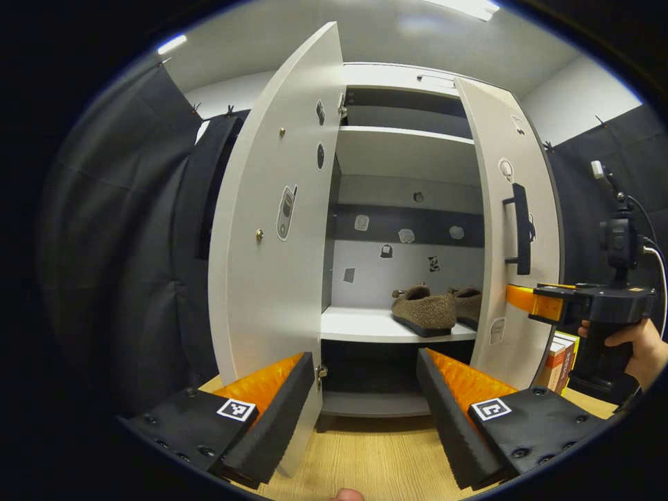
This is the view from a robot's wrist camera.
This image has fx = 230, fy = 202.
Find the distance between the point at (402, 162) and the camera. 54.0cm, roughly.
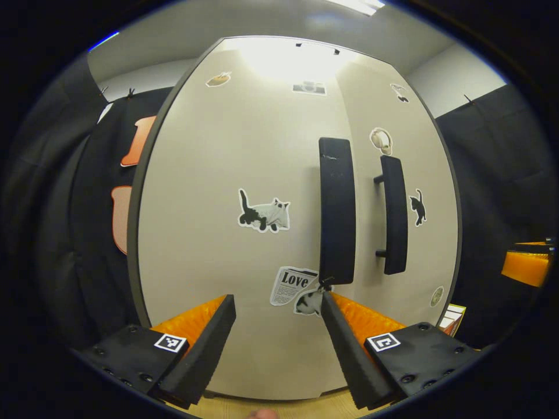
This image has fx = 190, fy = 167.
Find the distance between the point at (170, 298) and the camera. 19.2cm, roughly.
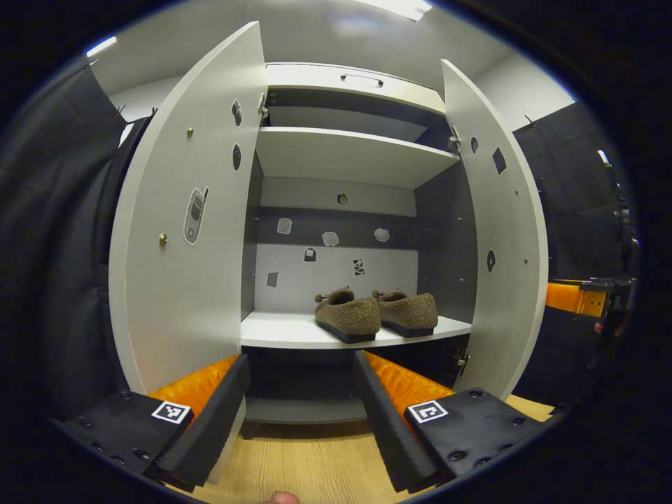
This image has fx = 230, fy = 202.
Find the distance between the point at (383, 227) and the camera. 69.9cm, roughly.
